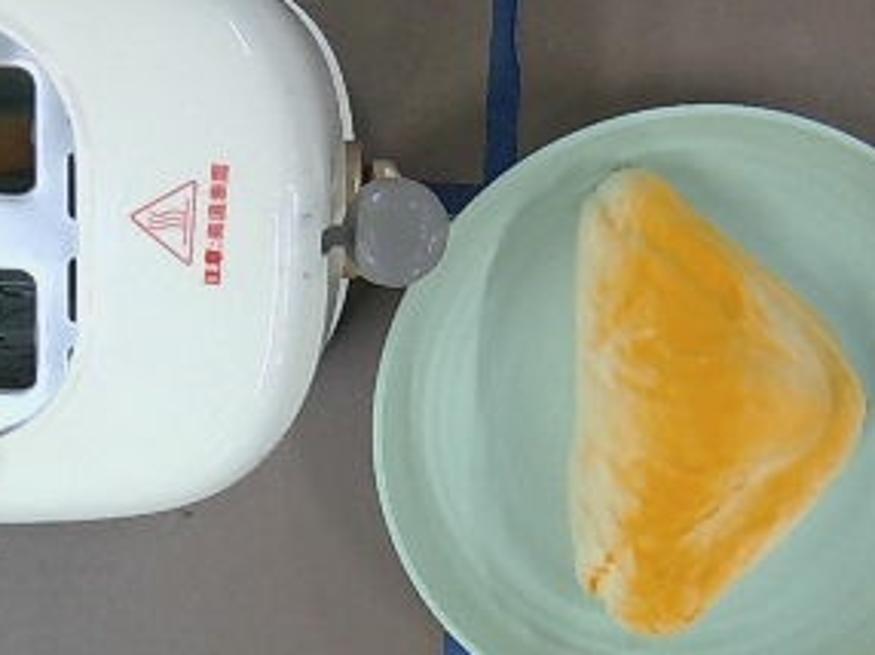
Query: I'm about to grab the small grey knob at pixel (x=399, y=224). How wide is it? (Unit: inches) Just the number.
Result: 1.0
